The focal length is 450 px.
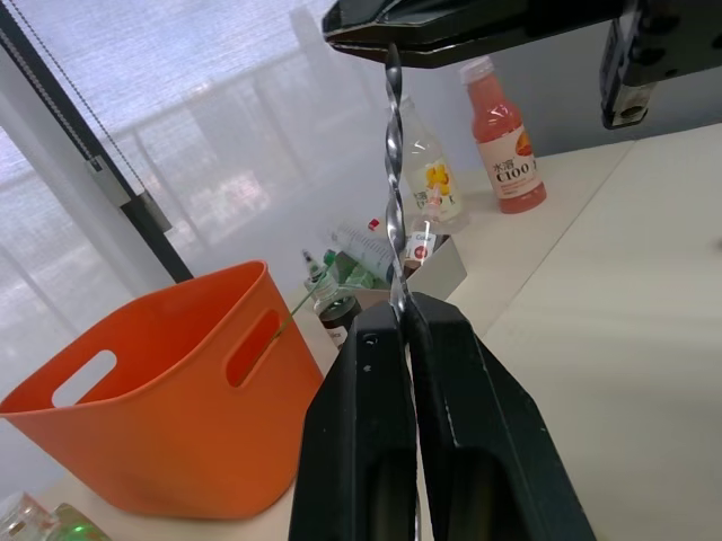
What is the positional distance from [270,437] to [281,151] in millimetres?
629

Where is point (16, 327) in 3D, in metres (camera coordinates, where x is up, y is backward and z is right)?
(-0.081, -0.605, -0.477)

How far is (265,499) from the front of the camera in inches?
13.25

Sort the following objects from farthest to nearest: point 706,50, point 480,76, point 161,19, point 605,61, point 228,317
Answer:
point 161,19 > point 480,76 > point 228,317 > point 605,61 > point 706,50

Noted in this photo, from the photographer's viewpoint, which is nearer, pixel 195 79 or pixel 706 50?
pixel 706 50

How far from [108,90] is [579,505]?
0.793 metres

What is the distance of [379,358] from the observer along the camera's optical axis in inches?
2.72

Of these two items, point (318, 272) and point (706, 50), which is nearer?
point (706, 50)

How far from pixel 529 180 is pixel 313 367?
0.370 m

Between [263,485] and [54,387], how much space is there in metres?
0.241

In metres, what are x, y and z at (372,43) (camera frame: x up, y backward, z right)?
(0.058, -0.113, 0.003)

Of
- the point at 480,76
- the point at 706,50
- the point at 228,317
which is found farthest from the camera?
the point at 480,76

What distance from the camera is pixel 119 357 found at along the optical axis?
46.6 cm

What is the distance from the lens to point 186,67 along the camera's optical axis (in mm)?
736

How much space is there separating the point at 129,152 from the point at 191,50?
20.8cm

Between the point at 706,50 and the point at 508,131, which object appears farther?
the point at 508,131

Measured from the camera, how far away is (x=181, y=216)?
0.739 m

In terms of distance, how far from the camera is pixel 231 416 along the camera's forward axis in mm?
312

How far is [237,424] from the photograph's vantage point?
315 millimetres

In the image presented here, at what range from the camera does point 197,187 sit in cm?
75.6

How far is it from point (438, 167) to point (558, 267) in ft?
0.715

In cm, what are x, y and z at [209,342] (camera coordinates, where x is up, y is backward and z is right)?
(-5.0, -30.4, -10.4)

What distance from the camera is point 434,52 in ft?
0.369
